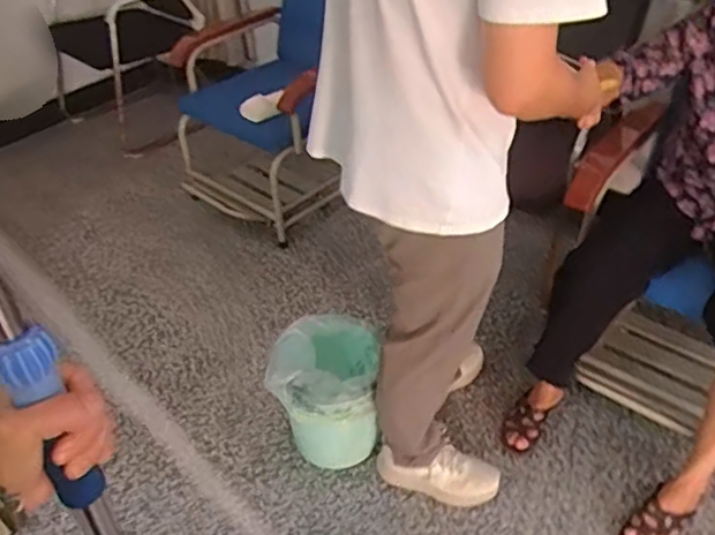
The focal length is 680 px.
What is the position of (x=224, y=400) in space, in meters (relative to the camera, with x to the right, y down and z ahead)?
(-0.347, 0.347, 1.768)

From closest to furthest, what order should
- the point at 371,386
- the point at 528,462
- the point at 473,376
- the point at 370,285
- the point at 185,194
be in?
1. the point at 371,386
2. the point at 528,462
3. the point at 473,376
4. the point at 370,285
5. the point at 185,194

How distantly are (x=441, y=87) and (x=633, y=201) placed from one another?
83.9 centimetres

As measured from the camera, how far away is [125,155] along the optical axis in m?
2.692

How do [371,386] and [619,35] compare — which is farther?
[619,35]

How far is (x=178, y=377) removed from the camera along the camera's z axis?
5.912 ft

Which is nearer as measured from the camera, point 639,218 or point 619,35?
point 639,218

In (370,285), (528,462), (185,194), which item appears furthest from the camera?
(185,194)

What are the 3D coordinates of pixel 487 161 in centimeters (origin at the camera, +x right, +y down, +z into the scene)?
(18.0, -14.6, 94.0)

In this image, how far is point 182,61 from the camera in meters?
2.153

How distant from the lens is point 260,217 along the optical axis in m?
2.226

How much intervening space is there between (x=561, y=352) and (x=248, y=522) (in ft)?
2.657

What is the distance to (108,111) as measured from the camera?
262.8 centimetres

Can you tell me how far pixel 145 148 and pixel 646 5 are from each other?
73.89 inches

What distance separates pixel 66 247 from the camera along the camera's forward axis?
2171 mm

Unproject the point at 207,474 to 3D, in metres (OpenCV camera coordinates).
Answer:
(-0.351, 0.483, 1.583)

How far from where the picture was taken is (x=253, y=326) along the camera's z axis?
1.935m

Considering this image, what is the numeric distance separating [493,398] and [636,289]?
44.1 cm

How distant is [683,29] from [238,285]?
4.549ft

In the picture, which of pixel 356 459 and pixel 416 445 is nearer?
pixel 416 445

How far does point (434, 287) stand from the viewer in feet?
3.642

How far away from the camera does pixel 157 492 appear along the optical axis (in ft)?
5.085

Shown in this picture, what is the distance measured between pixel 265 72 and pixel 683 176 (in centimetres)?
143.5
